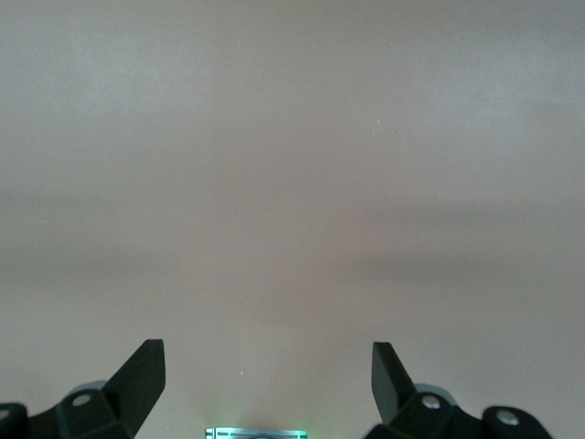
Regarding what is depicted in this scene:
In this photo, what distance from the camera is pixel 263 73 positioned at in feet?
1.660

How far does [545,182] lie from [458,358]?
0.330m

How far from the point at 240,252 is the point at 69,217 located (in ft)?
0.910

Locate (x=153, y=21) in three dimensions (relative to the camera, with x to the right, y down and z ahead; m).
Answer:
(-0.197, -0.278, 0.489)

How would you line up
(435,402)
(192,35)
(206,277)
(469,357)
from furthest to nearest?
1. (469,357)
2. (206,277)
3. (192,35)
4. (435,402)

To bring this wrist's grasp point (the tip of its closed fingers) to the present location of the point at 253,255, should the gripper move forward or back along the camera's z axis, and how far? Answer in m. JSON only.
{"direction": "forward", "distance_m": 0.410}

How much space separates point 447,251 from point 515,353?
0.237 m

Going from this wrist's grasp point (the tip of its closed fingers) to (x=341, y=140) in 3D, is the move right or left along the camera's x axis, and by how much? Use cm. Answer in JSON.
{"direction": "right", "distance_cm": 8.1}

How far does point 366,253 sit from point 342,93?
25.0cm

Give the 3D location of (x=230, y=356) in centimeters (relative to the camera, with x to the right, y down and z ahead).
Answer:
(-11.3, 23.8, 62.1)

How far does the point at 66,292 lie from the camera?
0.588m

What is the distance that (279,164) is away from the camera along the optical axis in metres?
0.538

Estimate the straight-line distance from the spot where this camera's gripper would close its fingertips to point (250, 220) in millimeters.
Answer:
404

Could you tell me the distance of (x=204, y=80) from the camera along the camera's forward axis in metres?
0.508

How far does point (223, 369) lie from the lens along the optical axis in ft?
2.061

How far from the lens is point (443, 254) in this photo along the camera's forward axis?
57.5 cm

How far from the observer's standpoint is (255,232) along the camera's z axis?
0.565 meters

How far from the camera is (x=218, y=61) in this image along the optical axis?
1.647 ft

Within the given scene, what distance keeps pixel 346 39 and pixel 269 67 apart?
0.380 ft

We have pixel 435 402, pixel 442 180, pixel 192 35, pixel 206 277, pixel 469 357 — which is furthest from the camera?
pixel 469 357

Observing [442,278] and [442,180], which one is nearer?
[442,180]

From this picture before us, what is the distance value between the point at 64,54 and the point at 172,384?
22.07 inches

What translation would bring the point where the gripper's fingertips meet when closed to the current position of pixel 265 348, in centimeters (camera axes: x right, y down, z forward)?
(-4.0, 16.4, 45.3)

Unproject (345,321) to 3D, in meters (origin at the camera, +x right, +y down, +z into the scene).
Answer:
(0.087, 0.172, 0.604)

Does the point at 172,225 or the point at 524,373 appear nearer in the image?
the point at 172,225

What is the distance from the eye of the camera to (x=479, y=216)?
55.9cm

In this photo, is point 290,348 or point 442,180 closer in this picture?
point 442,180
